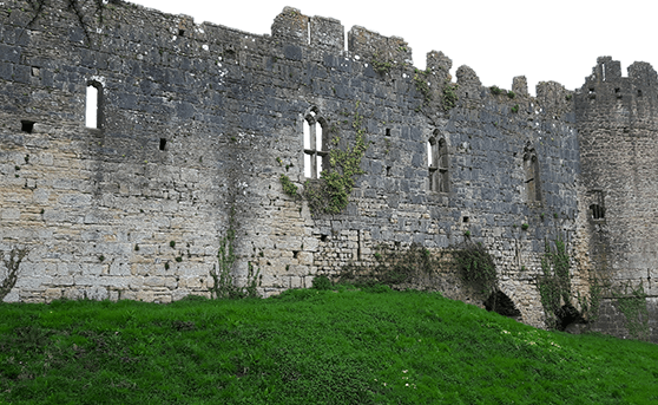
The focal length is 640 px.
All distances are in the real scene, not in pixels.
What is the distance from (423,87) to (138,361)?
12.7 meters

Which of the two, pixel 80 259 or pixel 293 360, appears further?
pixel 80 259

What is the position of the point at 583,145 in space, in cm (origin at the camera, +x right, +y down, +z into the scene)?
(911, -203, 2299)

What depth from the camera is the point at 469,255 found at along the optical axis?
1948 centimetres

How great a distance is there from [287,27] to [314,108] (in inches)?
91.8

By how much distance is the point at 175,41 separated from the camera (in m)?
16.1

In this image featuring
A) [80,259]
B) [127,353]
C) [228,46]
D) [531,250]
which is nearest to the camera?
[127,353]

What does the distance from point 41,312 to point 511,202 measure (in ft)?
47.5

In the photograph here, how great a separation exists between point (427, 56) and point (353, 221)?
6218 mm

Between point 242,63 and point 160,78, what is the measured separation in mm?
2267

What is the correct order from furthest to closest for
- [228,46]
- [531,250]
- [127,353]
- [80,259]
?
[531,250] → [228,46] → [80,259] → [127,353]

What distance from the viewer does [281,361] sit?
11.4 meters

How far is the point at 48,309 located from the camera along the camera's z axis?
12586mm

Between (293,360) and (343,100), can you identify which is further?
(343,100)

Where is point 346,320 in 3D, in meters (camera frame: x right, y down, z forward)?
(0.37, 2.54, 13.85)

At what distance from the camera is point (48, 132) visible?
14.3 m

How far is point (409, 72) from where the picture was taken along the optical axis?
1975 cm

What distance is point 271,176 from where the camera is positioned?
16891 mm

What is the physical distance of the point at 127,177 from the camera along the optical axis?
49.3 ft

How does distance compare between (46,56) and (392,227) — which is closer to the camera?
(46,56)

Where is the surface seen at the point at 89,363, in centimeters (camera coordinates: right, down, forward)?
(-383, 256, 1034)

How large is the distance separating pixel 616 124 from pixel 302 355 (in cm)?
1621

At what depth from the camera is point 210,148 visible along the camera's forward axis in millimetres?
16185
